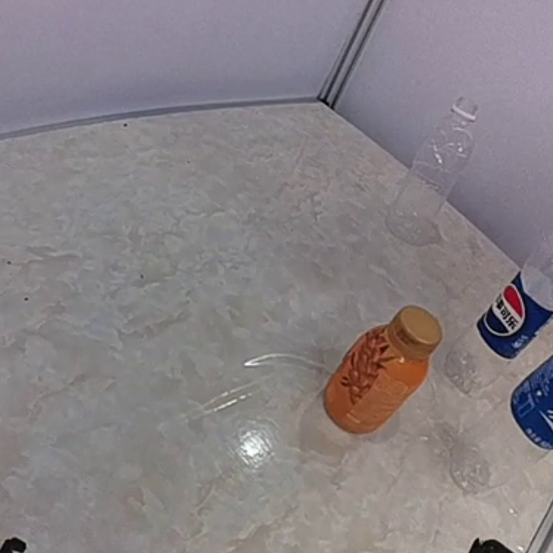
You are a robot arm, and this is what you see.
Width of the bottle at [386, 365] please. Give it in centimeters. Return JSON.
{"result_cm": 5.9}
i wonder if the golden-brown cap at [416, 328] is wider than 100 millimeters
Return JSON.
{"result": false}
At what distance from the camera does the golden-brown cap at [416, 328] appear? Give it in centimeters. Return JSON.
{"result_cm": 37.2}
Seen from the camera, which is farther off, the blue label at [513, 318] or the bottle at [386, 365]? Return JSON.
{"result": "blue label"}
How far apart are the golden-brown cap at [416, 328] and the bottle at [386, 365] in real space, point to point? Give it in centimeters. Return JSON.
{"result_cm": 3.6}
